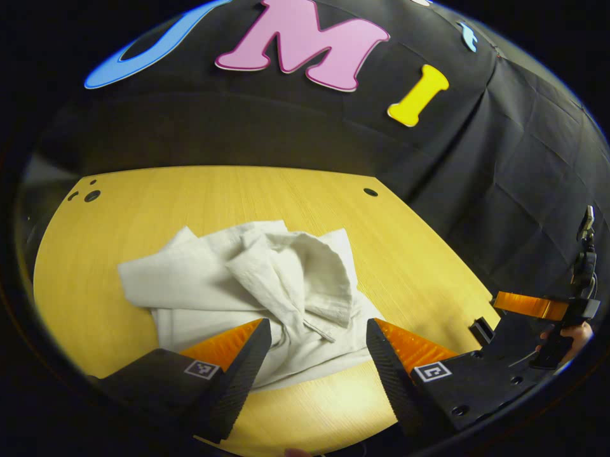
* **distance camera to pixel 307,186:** 557 mm
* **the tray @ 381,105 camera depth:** not visible
